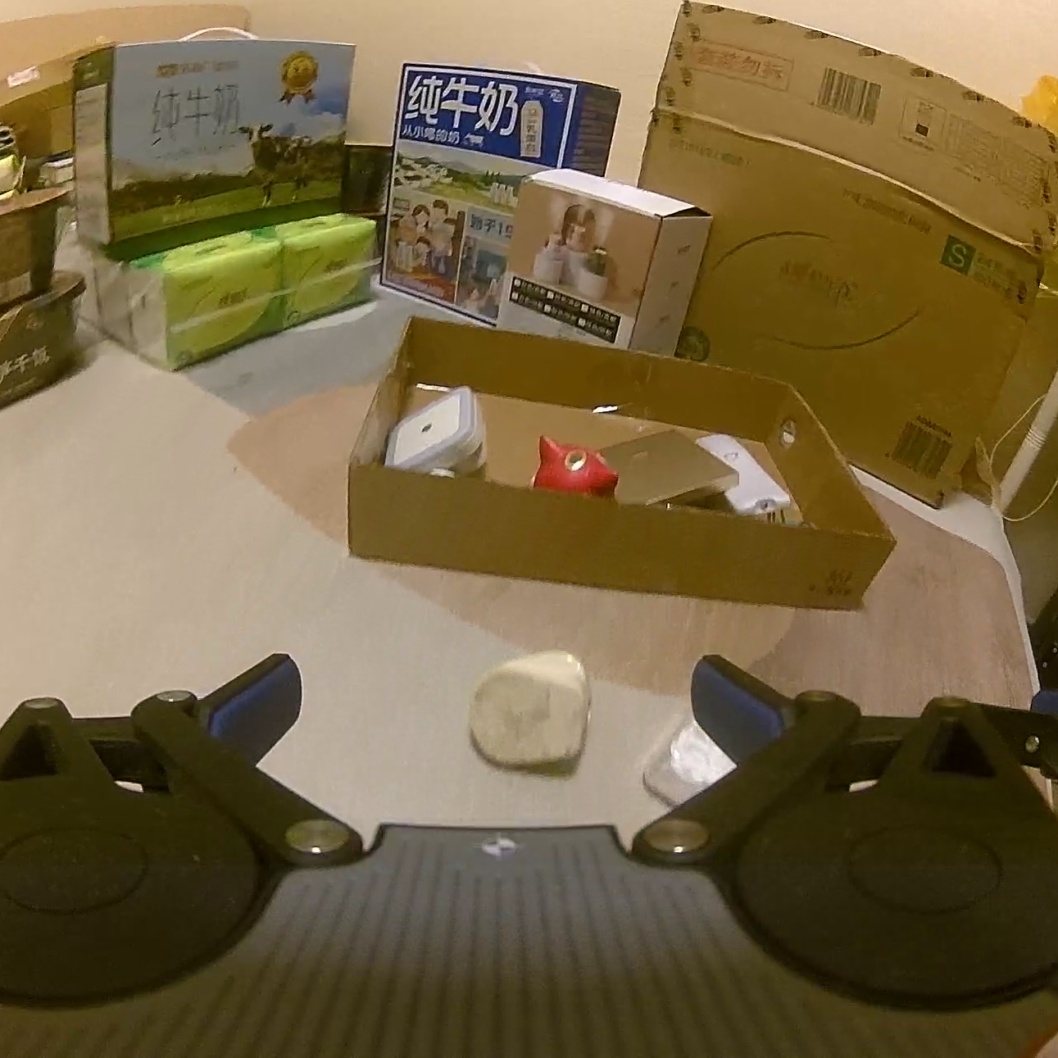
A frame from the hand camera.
Query: From the point of view of a person staring straight into this camera, is the tall carton located at (842,264) toward their right or left?
1) left
2) right
Result: 1
Query: If you counted objects on each side of the photo's vertical midline, which side's count, right or left, would leave out the tall carton located at (842,264)?
1) right
2) left
Result: 2
